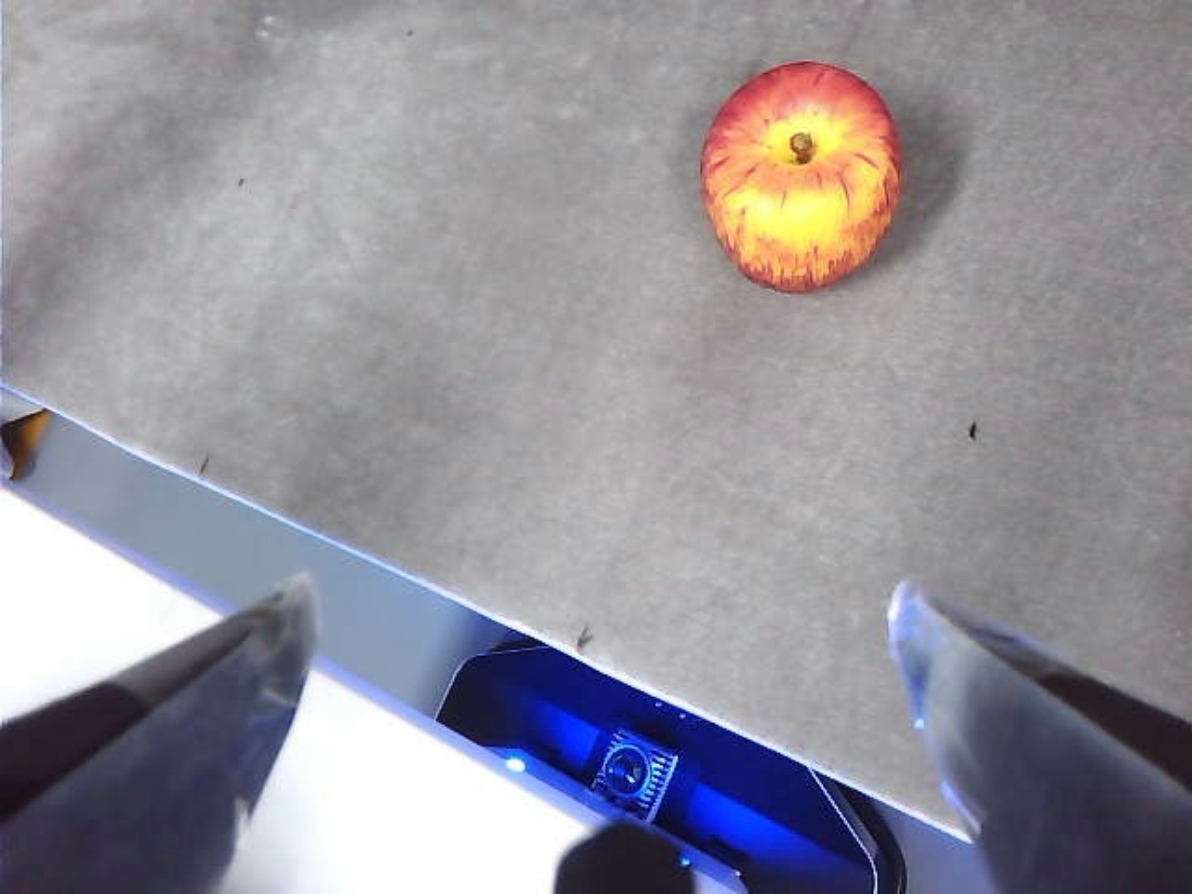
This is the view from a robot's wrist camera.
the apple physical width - 6.7 cm
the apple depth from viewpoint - 27.6 cm
